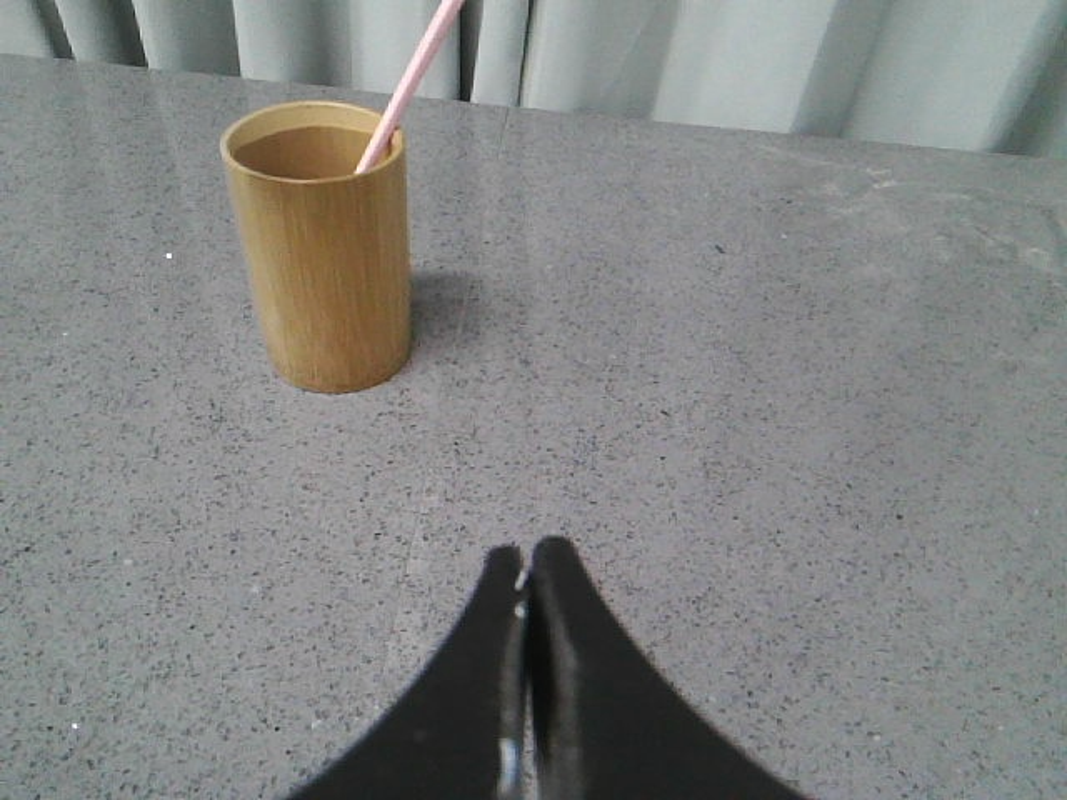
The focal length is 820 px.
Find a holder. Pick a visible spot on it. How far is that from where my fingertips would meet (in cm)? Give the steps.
Where the fingertips would meet: pixel (549, 605), depth ≈ 11.7 cm
Holder: pixel (329, 250), depth ≈ 37.5 cm
Ahead = object depth − fingertip depth = 37.5 − 11.7 = 25.8 cm
Right of the fingertips ≈ -9.4 cm
Down from the fingertips ≈ -9.1 cm
Total distance = √(ahead² + right² + down²) = √(25.8² + (-9.4)² + (-9.1)²) = 28.9 cm
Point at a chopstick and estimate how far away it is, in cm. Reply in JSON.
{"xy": [410, 80], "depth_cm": 38.5}
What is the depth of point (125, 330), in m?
0.466
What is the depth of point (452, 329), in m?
0.488
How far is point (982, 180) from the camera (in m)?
0.665
